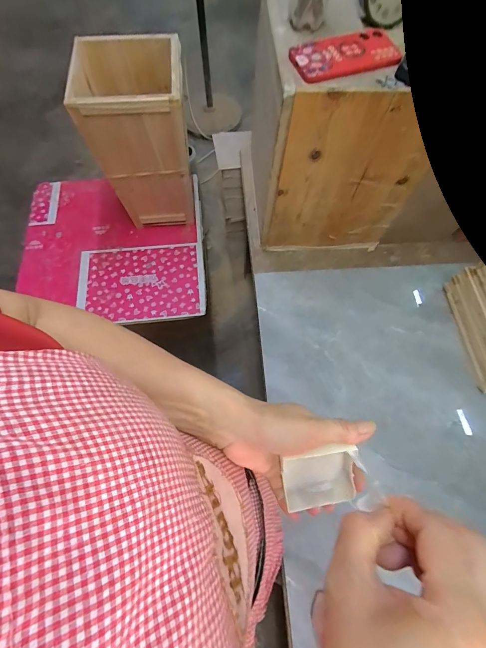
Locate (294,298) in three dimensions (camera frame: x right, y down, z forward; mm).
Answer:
(119, -60, 716)

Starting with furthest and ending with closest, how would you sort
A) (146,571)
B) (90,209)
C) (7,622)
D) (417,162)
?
(90,209) > (417,162) > (146,571) > (7,622)

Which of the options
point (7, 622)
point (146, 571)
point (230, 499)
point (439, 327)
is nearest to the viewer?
point (7, 622)

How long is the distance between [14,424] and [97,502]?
0.161ft

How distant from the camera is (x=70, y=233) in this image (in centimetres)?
105.6

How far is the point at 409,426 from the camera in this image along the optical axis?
629 mm

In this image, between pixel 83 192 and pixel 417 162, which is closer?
pixel 417 162

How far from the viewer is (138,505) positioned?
0.471 feet

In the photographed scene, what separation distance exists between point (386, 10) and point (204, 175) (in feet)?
4.312

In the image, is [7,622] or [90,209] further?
[90,209]

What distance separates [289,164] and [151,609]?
0.592 metres

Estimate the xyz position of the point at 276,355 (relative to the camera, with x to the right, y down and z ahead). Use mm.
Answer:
(74, 69, 674)

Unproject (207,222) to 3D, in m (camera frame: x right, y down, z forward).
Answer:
(-0.176, -0.508, 1.532)

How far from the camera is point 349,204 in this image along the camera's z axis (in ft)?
2.103

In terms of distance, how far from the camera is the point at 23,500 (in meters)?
0.117

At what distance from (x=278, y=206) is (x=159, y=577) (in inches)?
24.63

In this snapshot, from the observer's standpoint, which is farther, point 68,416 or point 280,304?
point 280,304

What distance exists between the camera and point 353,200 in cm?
62.9

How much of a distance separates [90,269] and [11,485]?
1017 mm

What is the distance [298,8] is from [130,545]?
70.2cm

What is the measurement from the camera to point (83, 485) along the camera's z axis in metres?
0.134

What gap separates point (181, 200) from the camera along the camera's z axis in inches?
40.00

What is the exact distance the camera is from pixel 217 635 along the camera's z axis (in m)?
0.151
